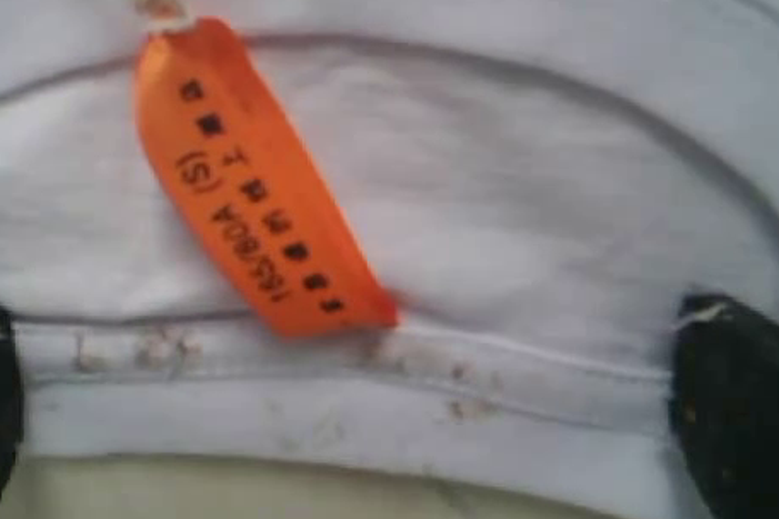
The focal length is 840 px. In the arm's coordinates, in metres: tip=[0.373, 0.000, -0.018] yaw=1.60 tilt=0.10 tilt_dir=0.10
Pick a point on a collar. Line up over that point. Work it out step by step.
Collar: pixel (477, 412)
Going straight down, the gripper lands at: (347, 360)
Offset right in the picture ≈ 0.020 m
Offset up in the picture ≈ -0.009 m
Picture right, in the arm's axes = (cos(yaw), sin(yaw)) = (cos(1.60), sin(1.60)) = (-0.029, 1.000)
Picture up, in the arm's axes = (-sin(yaw), cos(yaw)) = (-1.000, -0.029)
Move = offset right × picture right + offset up × picture up = 0.020 × (-0.029, 1.000) + (-0.009) × (-1.000, -0.029) = (0.008, 0.020) m
Goal = tip + move = (0.373, 0.000) + (0.008, 0.020) = (0.381, 0.020) m
Length of the move = √(0.008² + 0.020²) = 0.022 m
Lined up before the move (within 0.02 m)? 0.022 ≥ 0.02, so no
